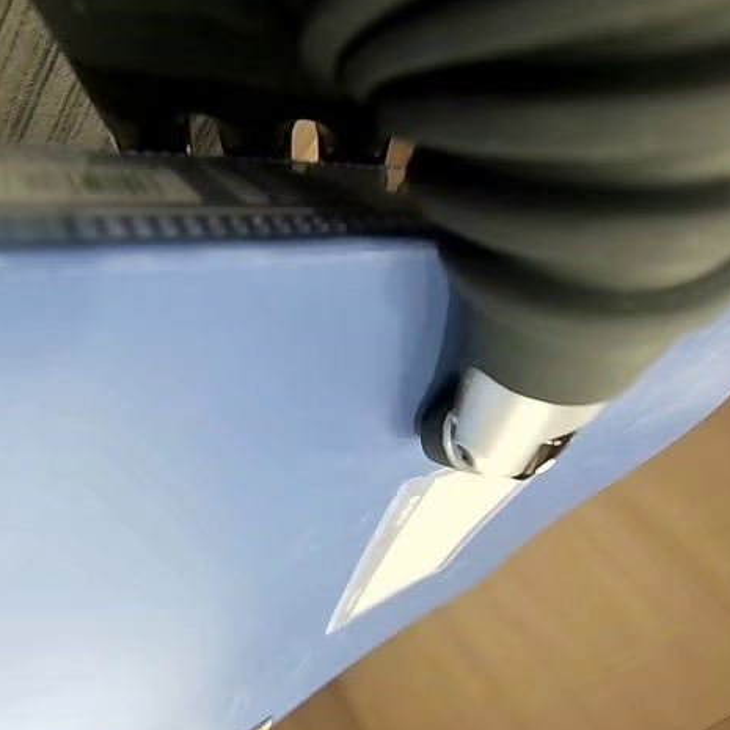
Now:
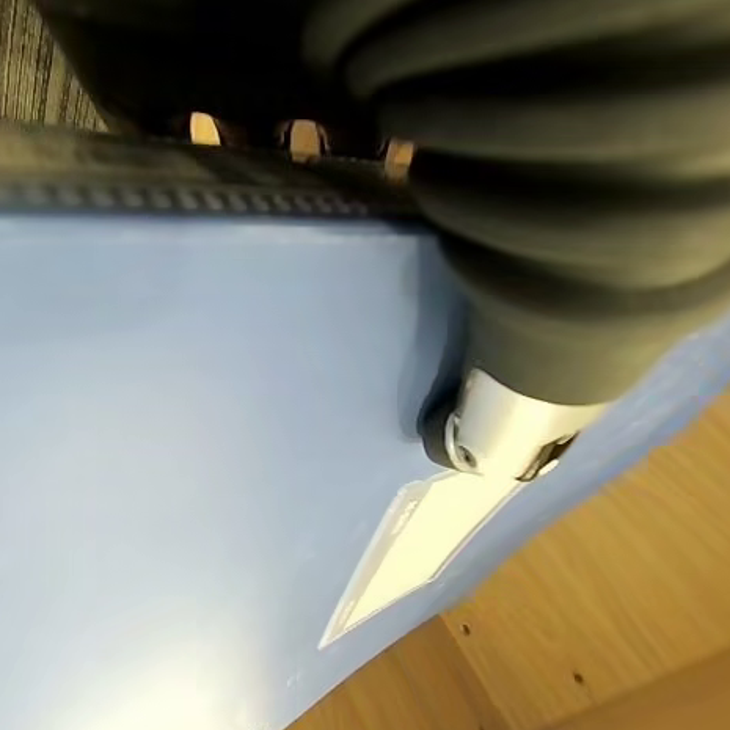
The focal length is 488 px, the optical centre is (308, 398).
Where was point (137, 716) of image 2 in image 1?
out of view
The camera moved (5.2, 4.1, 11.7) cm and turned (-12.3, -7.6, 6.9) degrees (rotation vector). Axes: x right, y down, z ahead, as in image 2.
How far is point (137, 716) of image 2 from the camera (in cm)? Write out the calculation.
Same point in image 1: out of view, so can't triangulate
Estimated depth ≈ 15.0 cm
